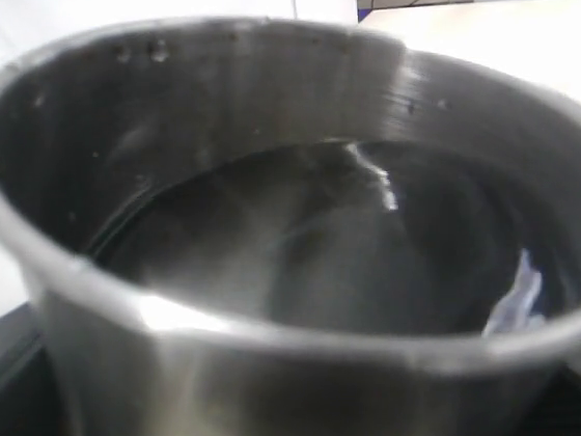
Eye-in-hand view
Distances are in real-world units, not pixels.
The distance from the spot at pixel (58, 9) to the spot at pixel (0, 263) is 21.4 centimetres.
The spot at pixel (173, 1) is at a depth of 53.2 centimetres.
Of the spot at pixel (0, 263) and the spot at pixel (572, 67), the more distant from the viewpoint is the spot at pixel (572, 67).
